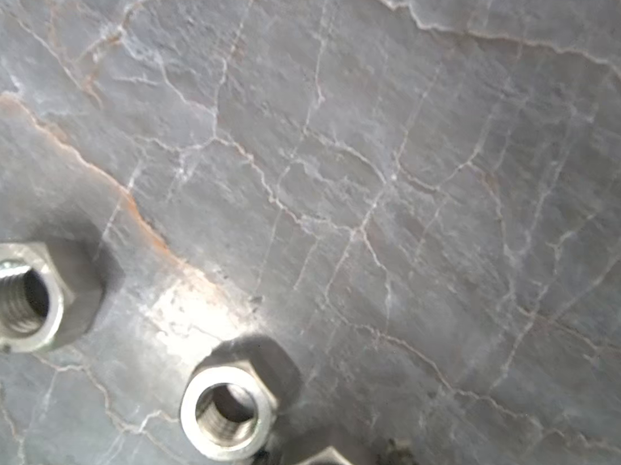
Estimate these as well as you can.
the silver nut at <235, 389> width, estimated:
2.2 cm
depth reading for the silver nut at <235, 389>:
9.5 cm
